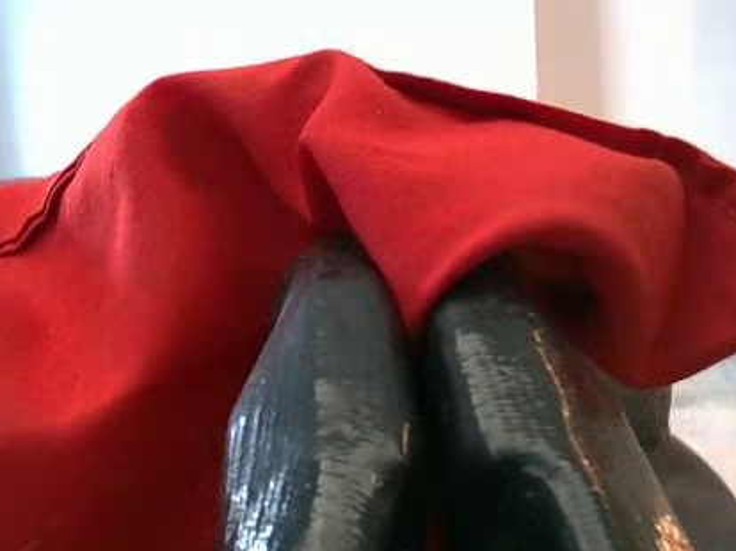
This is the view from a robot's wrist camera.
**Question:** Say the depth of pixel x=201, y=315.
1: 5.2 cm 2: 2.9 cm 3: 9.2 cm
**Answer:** 3

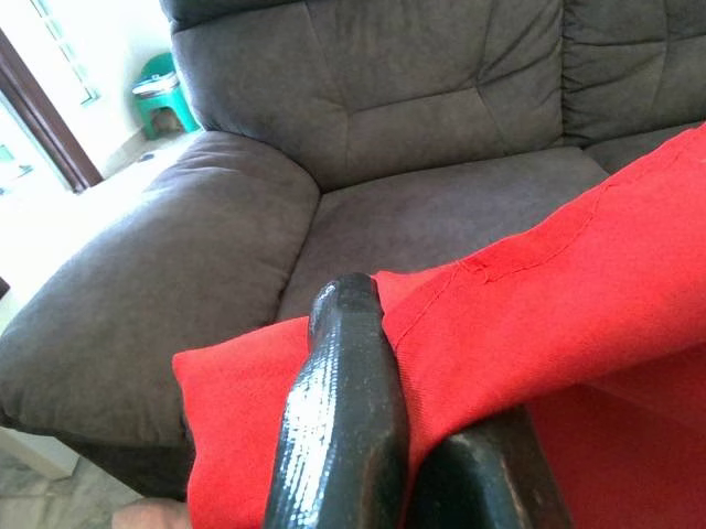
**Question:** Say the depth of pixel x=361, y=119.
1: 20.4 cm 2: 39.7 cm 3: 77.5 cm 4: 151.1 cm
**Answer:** 3

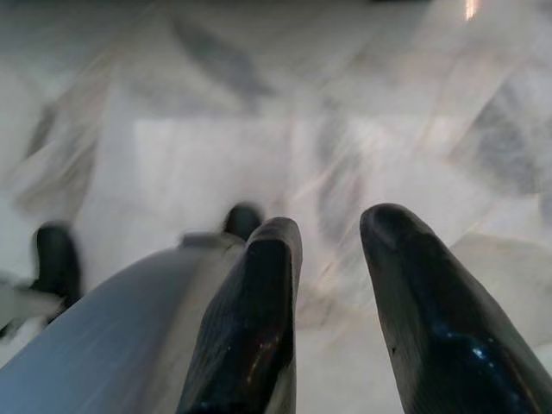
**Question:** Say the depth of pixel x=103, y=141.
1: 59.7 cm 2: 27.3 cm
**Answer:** 1

